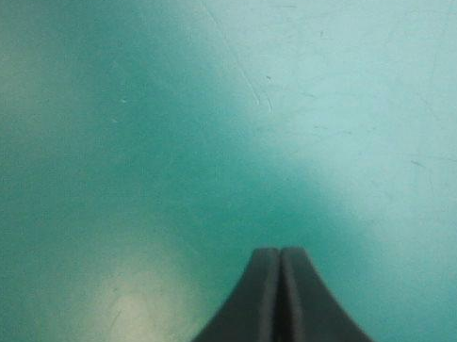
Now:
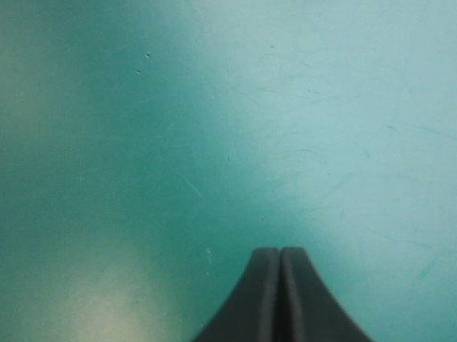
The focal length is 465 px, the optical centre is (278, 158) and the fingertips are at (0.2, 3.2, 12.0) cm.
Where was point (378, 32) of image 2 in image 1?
[393, 48]
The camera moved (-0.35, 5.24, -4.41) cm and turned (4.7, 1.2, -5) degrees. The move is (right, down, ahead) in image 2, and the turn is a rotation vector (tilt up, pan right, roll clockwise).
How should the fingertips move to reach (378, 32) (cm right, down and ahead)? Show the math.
In image 1: (393, 48)
Lens distortion: small
Corrected for the turn = (393, 48) rotated by (-4.7, -1.2, 5) degrees = (388, 98)
Disparity in y = 98 - 32 = 66 px
Pixels from centre = 98 - 158 = -60 px
Depth = (focal length * move down - pixels from centre * move ahead) / disparity = (465 * 5.24 - (-60) * (-4.41)) / 66 = (2436.6 - 264.6) / 66 = 2172 / 66 = 32.9 cm
Right of the camera = (x - centre x) * depth / focal length = (378 - 278) * 32.9 / 465 = 7.1 cm
Down from the camera = (y - centre y) * depth / focal length = (32 - 158) * 32.9 / 465 = -8.9 cm
From the fingertips = (right, down, depth) - fingertips = (7.1, -8.9, 32.9) - (0.2, 3.2, 12.0) = (6.9, -12.1, 20.9) cm
Would closing now pinch that exact spot? no
